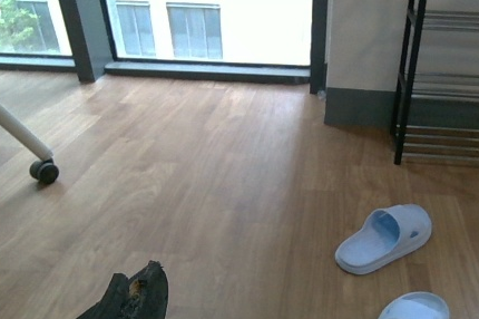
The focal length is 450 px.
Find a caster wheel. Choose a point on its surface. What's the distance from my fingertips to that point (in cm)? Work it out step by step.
Where the fingertips would meet: at (342, 278), depth ≈ 10.2 cm
Caster wheel: at (42, 172), depth ≈ 105.7 cm
Forward = object depth − fingertip depth = 105.7 − 10.2 = 95.5 cm
Right of the fingertips ≈ -63.3 cm
Down from the fingertips ≈ -5.1 cm
Total distance = √(forward² + right² + down²) = √(95.5² + (-63.3)² + (-5.1)²) = 114.7 cm
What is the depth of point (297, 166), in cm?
113.1
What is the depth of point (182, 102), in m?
1.497
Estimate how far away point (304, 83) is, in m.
1.621
